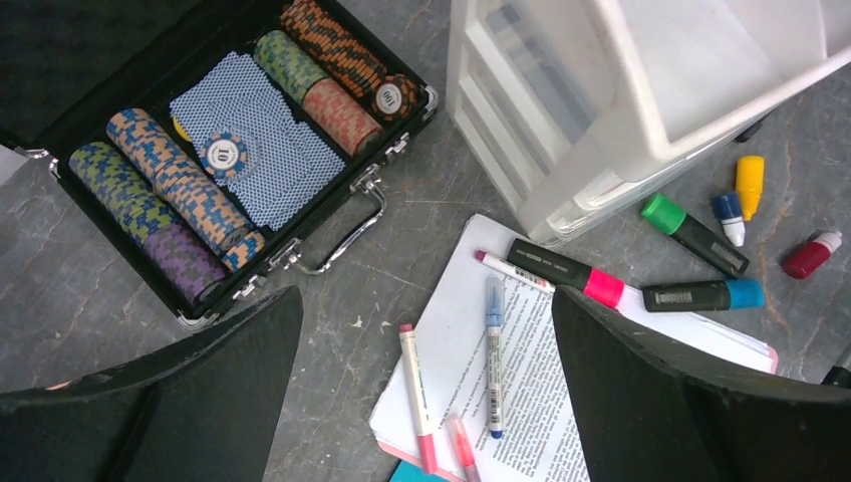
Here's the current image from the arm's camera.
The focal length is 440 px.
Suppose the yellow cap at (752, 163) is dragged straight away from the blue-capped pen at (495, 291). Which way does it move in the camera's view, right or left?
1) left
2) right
2) right

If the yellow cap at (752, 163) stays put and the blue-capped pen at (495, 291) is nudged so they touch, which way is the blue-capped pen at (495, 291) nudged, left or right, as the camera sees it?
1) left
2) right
2) right

